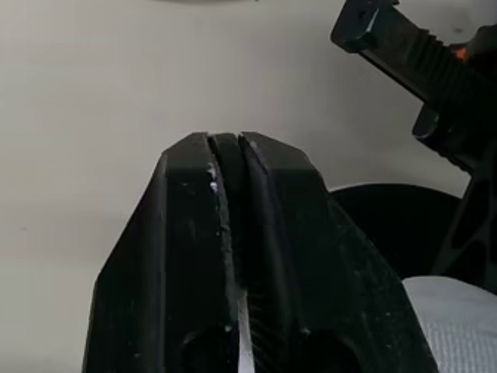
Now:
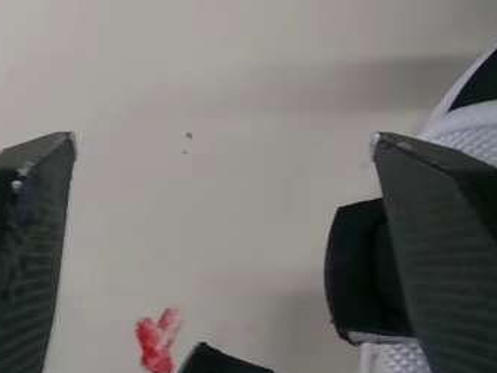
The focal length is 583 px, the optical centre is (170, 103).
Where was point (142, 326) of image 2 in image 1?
out of view
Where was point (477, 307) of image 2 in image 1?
on the gripper
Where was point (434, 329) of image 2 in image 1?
on the gripper
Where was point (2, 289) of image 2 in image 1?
on the gripper
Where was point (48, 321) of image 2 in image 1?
on the gripper
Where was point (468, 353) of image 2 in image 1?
on the gripper
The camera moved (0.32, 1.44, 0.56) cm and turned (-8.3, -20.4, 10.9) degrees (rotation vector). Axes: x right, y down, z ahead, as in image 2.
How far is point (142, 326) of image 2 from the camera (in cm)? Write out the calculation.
In image 1: out of view, so can't triangulate
Estimated depth ≈ 13.7 cm
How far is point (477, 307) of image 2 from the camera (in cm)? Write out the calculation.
In image 1: it moves with the camera, so can't triangulate
Estimated depth ≈ 6.9 cm
